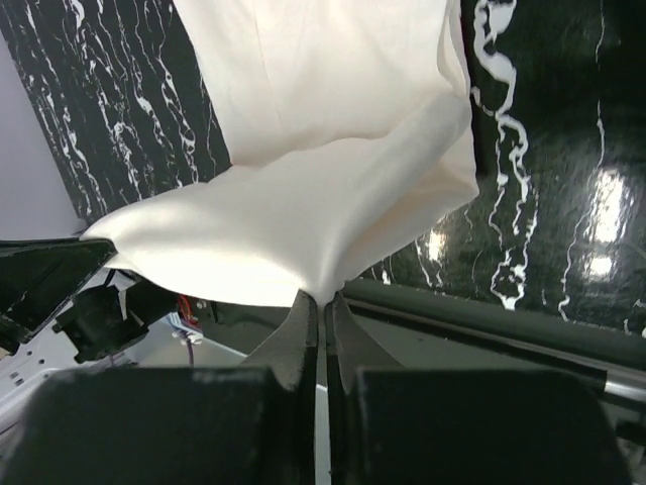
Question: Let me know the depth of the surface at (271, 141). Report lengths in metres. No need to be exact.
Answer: Depth: 0.36 metres.

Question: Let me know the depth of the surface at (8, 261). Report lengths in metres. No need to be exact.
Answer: Depth: 0.26 metres.

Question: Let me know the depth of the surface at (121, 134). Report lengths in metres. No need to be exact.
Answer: Depth: 0.51 metres.

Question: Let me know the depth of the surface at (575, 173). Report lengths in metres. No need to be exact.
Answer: Depth: 0.24 metres.

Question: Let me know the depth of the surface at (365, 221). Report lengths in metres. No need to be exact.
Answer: Depth: 0.16 metres.

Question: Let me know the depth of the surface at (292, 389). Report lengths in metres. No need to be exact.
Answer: Depth: 0.04 metres.

